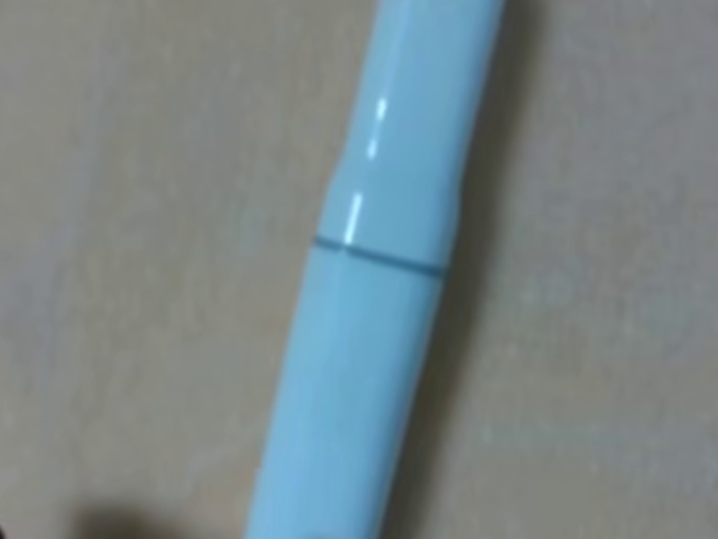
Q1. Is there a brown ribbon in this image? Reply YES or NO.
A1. NO.

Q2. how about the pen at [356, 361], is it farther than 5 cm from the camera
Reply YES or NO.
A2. YES.

